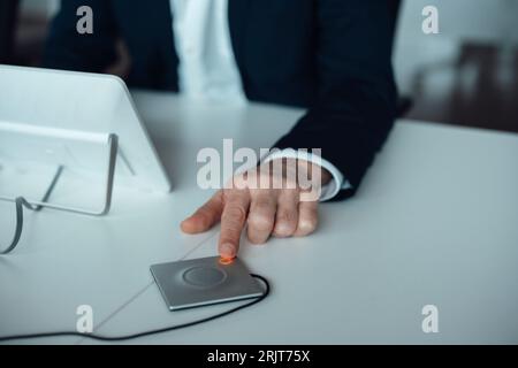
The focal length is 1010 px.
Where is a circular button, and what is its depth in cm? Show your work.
Location: (204, 276)
Edges: (183, 276), (226, 276)
Size in the image = 226 - 183 = 43 px
Actual size ≈ 3.6 cm
Depth = focal length · actual size / size in the image = 1010 · 3.6 / 43 = 84.6 cm
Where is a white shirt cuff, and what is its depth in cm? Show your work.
Location: (319, 161)
Edges: (275, 151), (349, 188)
Size in the image = √((349 - 275)² + (188 - 151)²) = 83 px
Actual size ≈ 8.2 cm
Depth = focal length · actual size / size in the image = 1010 · 8.2 / 83 = 99.8 cm
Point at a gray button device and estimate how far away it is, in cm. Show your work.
Location: (204, 282)
Edges: (154, 280), (260, 285)
Size in the image = √((260 - 154)² + (285 - 280)²) = 106 px
Actual size ≈ 8.9 cm
Depth = focal length · actual size / size in the image = 1010 · 8.9 / 106 = 84.8 cm
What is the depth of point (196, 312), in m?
0.82
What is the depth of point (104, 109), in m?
0.91
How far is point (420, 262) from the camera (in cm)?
89.2
